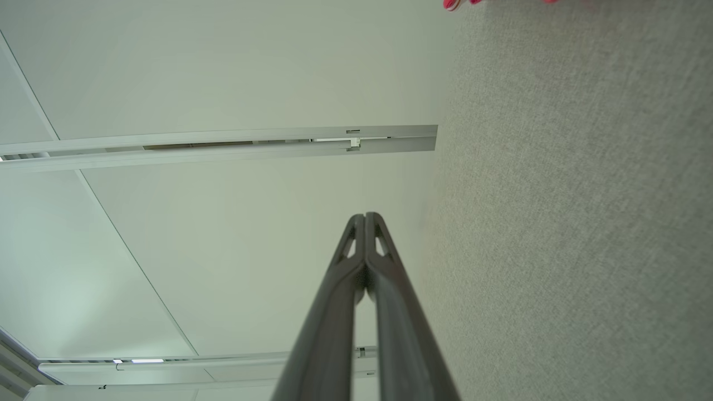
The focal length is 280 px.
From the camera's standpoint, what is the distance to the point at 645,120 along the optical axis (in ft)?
0.371

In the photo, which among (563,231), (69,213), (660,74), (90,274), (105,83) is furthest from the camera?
(90,274)

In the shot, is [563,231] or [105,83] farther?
[105,83]

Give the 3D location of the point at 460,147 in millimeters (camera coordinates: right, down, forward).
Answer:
(114, -55, 296)

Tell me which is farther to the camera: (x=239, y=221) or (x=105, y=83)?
(x=239, y=221)

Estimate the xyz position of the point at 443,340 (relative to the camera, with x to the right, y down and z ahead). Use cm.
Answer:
(12.0, 19.3, 36.9)

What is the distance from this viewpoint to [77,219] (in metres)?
0.810

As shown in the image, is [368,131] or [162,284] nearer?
[368,131]

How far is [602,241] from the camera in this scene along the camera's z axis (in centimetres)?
13.7

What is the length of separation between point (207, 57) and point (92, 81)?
0.294m

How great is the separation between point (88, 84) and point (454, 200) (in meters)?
0.855

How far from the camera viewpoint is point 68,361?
124.1 cm

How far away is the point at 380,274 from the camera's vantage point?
0.078 metres

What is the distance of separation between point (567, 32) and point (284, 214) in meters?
0.785

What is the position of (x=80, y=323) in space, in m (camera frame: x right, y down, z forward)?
(-1.142, 0.521, 1.081)

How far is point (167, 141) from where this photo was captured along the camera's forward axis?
70.2 cm

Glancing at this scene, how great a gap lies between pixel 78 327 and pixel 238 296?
74.4cm

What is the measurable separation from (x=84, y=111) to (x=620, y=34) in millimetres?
977

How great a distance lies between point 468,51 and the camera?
273 mm

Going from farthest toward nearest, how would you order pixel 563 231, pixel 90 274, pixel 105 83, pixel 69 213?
pixel 90 274, pixel 69 213, pixel 105 83, pixel 563 231

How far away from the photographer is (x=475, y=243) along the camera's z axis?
26.7 centimetres

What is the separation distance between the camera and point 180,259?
91.9 centimetres

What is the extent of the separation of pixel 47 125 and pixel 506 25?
1026 mm
